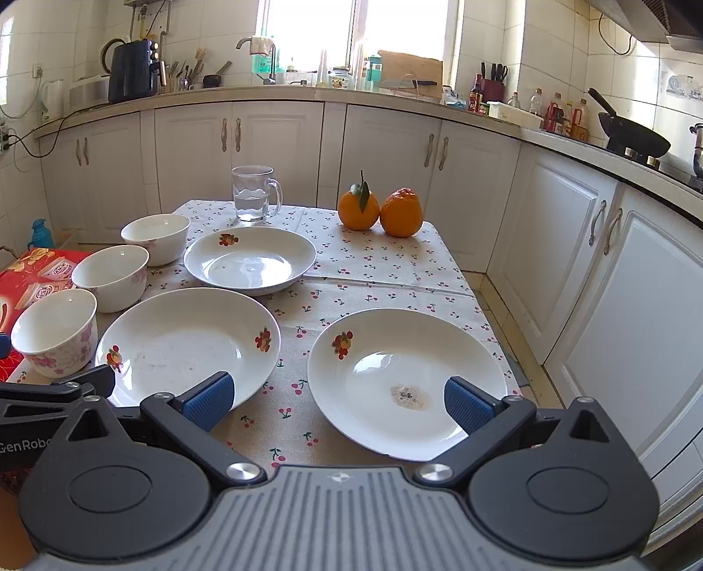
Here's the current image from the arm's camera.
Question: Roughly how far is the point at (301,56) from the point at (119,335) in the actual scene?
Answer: That's roughly 69.1 in.

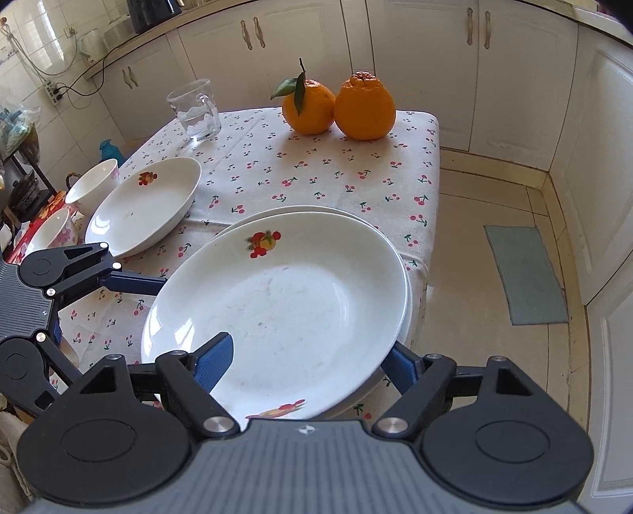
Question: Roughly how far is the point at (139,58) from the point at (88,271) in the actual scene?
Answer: That's roughly 62.0 in.

